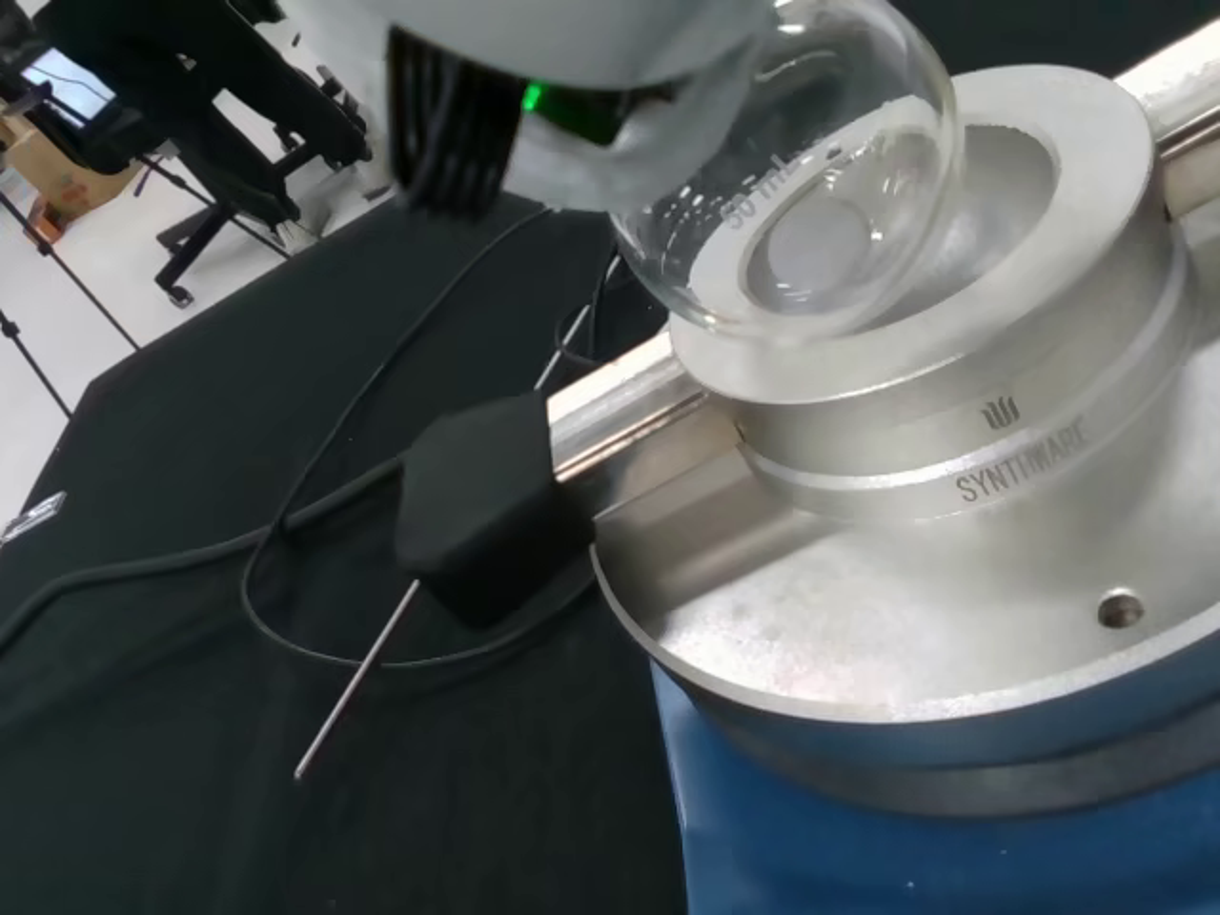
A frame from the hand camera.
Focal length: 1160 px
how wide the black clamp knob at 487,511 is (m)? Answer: The breadth of the black clamp knob at 487,511 is about 0.031 metres.
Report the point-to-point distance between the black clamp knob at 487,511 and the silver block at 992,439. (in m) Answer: In the real scene, the black clamp knob at 487,511 and the silver block at 992,439 are separated by 0.081 metres, point to point.
